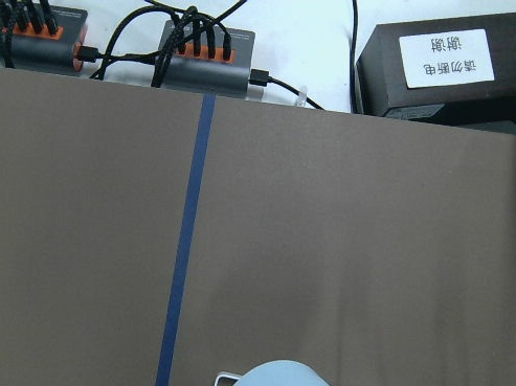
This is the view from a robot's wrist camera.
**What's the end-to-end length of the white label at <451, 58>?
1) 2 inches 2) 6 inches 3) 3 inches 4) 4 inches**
3)

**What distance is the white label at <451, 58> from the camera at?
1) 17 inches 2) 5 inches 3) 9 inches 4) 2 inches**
1)

